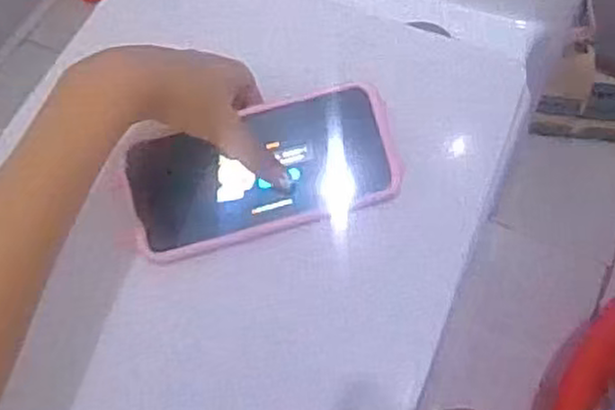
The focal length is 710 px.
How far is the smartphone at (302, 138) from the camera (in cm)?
46.9
